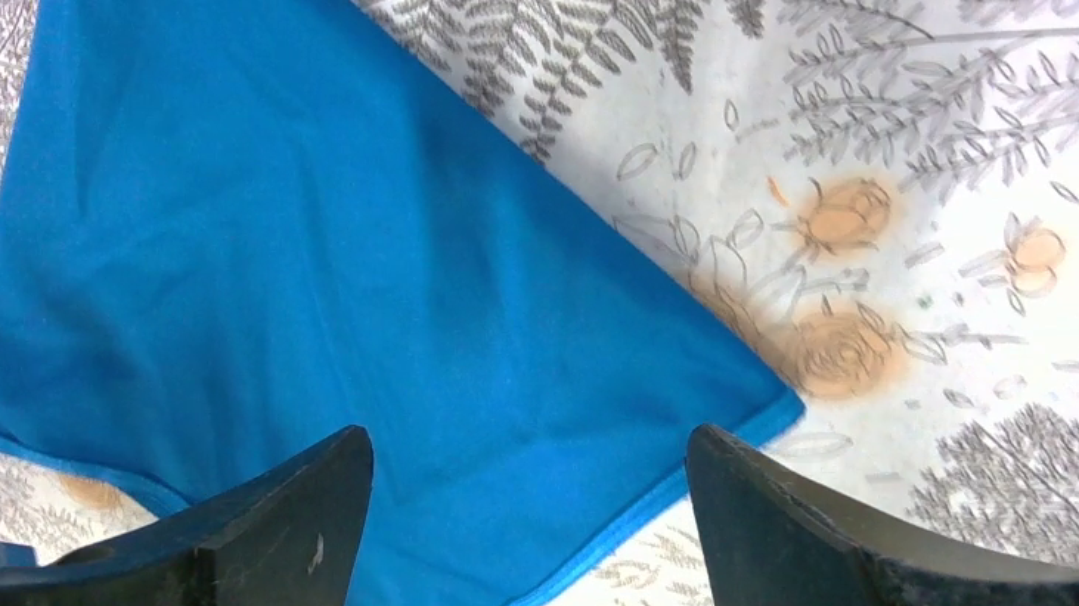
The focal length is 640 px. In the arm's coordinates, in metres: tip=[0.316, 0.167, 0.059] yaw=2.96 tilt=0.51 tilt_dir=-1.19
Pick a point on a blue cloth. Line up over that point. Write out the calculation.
Blue cloth: at (292, 261)
Where the gripper would land: (580, 348)
Error right in the picture ~ -0.100 m
Error up in the picture ~ 0.019 m
Picture right, in the arm's axes = (cos(yaw), sin(yaw)) = (cos(2.96), sin(2.96)) = (-0.984, 0.181)
Picture up, in the arm's axes = (-sin(yaw), cos(yaw)) = (-0.181, -0.984)
Move = error right * picture right + error up * picture up = -0.100 * (-0.984, 0.181) + 0.019 * (-0.181, -0.984) = (0.095, -0.037) m
Target = tip + move = (0.316, 0.167) + (0.095, -0.037) = (0.411, 0.130) m
Length of the move = sqrt(0.095**2 + (-0.037)**2) = 0.102 m
Lined up before the move (within 0.02 m)? 0.102 >= 0.02, so no
